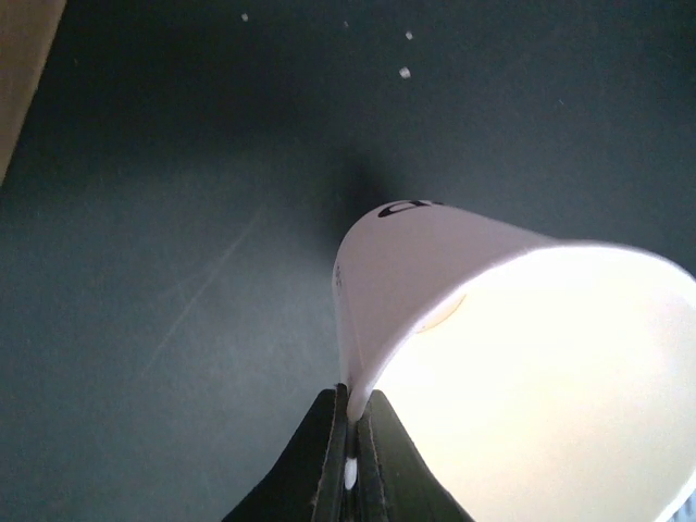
The photo places the spot at (x=555, y=410) at a depth of 124 mm.
The z-distance from the camera to the spot at (x=555, y=337) is 131 mm.
From the lens, the spot at (x=357, y=425) is about 79 mm away.
The camera sees the spot at (x=218, y=504) at a depth of 250 mm.
The spot at (x=196, y=465) has a depth from the camera of 242 mm.
Looking through the camera, the spot at (x=294, y=385) is about 241 mm away.
From the look of it, the spot at (x=253, y=157) is 210 mm from the camera.
